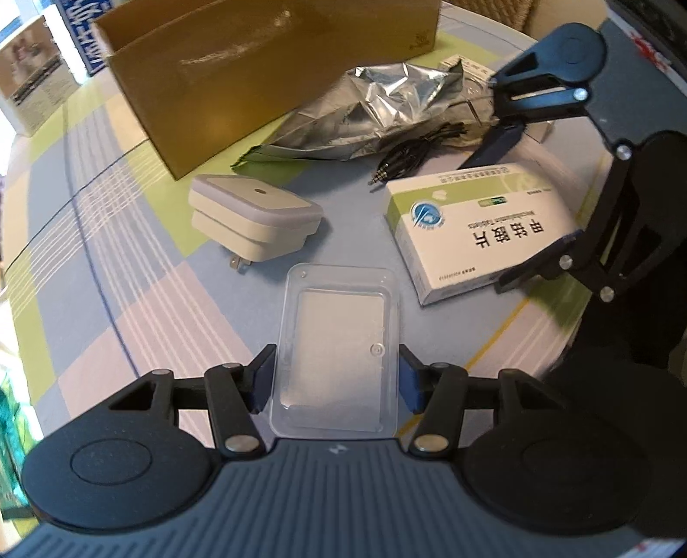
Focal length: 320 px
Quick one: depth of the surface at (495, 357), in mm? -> 168mm
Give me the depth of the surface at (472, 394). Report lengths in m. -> 0.090m
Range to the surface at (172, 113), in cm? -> 18.2cm
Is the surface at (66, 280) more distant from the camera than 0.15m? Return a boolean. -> True
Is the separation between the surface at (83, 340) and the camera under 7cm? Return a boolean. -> False
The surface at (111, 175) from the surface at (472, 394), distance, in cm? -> 33.1cm
